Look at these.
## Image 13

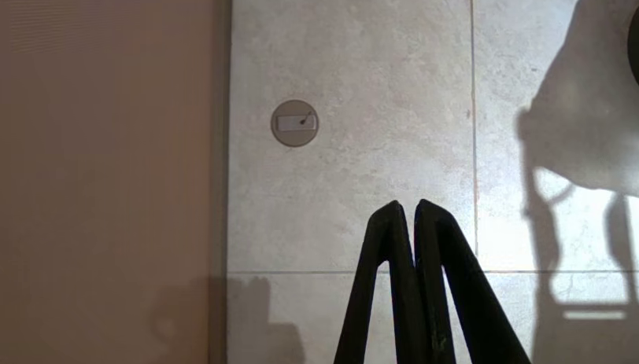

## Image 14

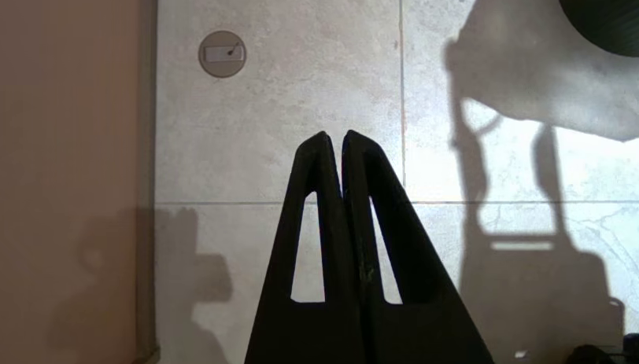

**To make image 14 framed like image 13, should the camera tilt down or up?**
up

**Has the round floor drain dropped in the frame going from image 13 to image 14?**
no

